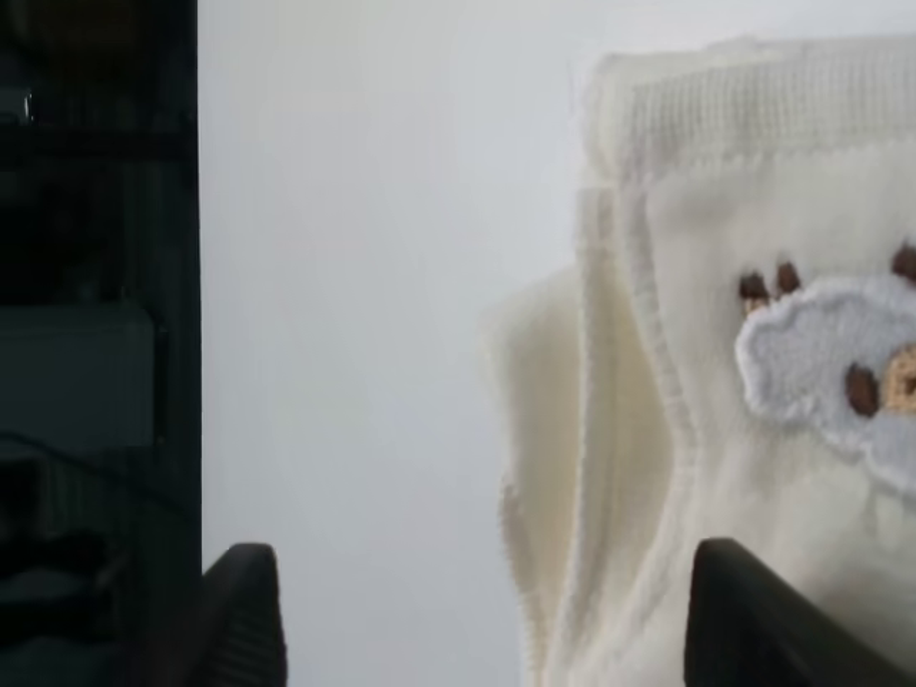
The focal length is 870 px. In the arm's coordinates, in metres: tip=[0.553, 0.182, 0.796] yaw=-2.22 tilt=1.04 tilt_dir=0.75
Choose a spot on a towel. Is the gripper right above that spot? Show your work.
Towel: at (714, 460)
Spot straight below the gripper: (699, 496)
Error right in the picture ≈ 0.002 m
Error up in the picture ≈ 0.008 m
Picture right, in the arm's axes = (cos(yaw), sin(yaw)) = (cos(-2.22), sin(-2.22)) = (-0.605, -0.797)
Picture up, in the arm's axes = (-sin(yaw), cos(yaw)) = (0.797, -0.605)
Move = error right × picture right + error up × picture up = 0.002 × (-0.605, -0.797) + 0.008 × (0.797, -0.605) = (0.005, -0.006) m
New position = tip + move = (0.553, 0.182) + (0.005, -0.006) = (0.558, 0.176) m
Length of the move = √(0.005² + (-0.006)²) = 0.008 m
Lined up (within 0.02 m)? 0.008 < 0.02, so yes
